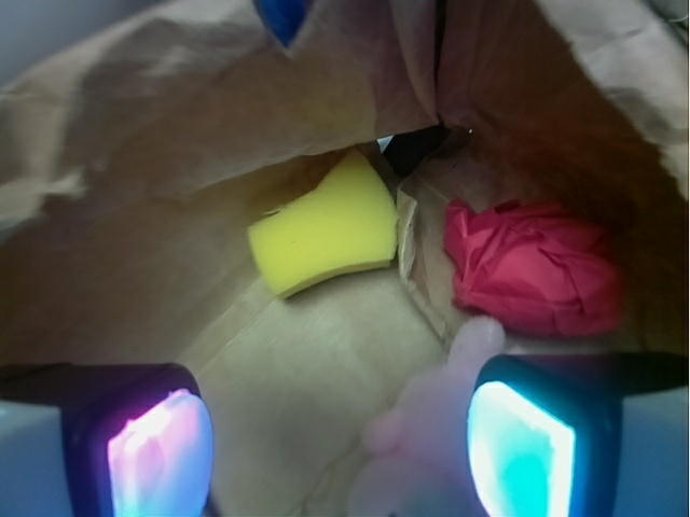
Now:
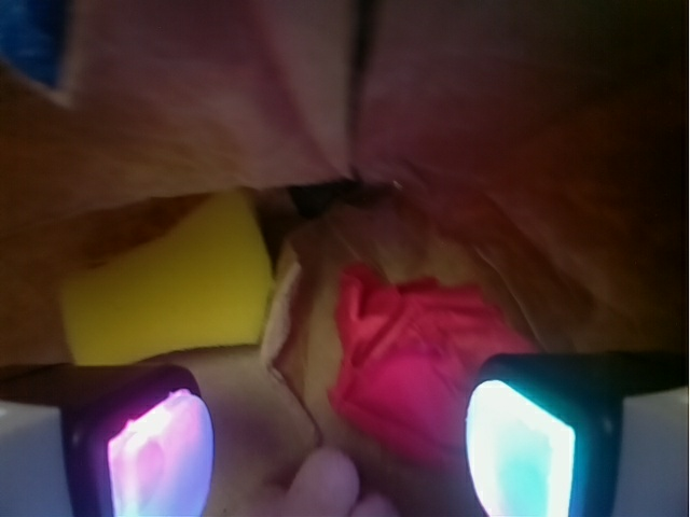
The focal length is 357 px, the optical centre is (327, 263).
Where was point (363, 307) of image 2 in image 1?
[469, 227]
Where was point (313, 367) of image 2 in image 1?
[431, 282]
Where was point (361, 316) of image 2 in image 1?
[469, 233]
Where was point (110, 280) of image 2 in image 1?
[282, 225]
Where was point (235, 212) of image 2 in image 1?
[363, 167]
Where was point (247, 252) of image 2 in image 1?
[377, 194]
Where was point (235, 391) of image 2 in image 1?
[373, 307]
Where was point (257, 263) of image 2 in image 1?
[386, 201]
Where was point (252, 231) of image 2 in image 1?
[378, 179]
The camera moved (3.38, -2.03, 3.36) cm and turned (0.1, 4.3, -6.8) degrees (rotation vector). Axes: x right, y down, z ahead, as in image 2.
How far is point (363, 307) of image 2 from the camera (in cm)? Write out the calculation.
Match in image 1: (469, 227)
Lens distortion: small
Corrected for the turn = (469, 227) rotated by (-0.1, -4.3, 6.8) degrees = (442, 244)
Disparity in x = 442 - 363 = 79 px
Pixels from centre = 442 - 327 = 115 px
Depth = (focal length * move right - pixels from centre * move ahead) / disparity = (357 * 3.38 - 115 * 3.36) / 79 = (1206.66 - 386.4) / 79 = 820.26 / 79 = 10.4 cm
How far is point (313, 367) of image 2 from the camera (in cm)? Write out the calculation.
Match in image 1: (431, 282)
Lens distortion: small
Corrected for the turn = (431, 282) rotated by (-0.1, -4.3, 6.8) degrees = (400, 293)
Disparity in x = 400 - 313 = 87 px
Pixels from centre = 400 - 327 = 73 px
Depth = (focal length * move right - pixels from centre * move ahead) / disparity = (357 * 3.38 - 73 * 3.36) / 87 = (1206.66 - 245.28) / 87 = 961.38 / 87 = 11.1 cm
